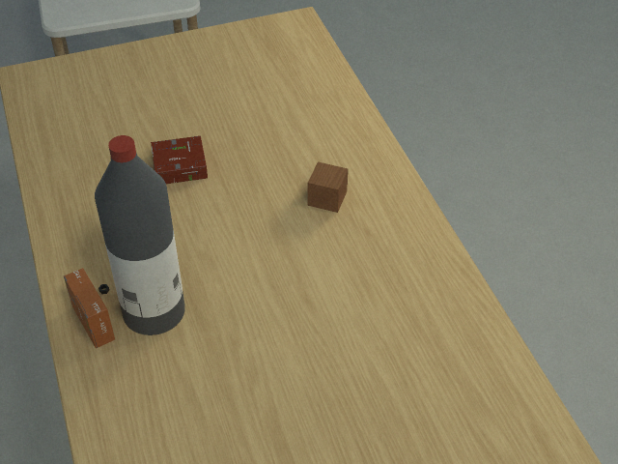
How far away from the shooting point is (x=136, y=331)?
1.253 m

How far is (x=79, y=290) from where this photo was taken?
1.219 m

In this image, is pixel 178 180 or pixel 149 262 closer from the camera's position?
pixel 149 262

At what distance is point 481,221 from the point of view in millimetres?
2625

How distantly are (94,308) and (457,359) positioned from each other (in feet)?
1.605

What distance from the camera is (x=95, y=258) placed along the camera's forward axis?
1.349 metres

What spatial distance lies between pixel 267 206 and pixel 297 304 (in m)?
0.202

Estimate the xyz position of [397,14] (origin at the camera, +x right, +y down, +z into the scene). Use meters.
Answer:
(0.324, -0.796, 3.341)

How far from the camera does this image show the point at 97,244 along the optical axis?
53.90 inches

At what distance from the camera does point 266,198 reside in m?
1.436

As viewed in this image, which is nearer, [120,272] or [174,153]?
[120,272]

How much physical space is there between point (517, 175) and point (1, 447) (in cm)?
163.5

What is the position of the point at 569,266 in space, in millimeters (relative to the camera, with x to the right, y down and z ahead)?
(718, 95, 2510)

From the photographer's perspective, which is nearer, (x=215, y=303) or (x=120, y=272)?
(x=120, y=272)

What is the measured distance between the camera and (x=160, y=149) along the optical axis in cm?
147.3

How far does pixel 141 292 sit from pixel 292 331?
0.217 meters

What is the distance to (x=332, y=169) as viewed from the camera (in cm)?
141.0
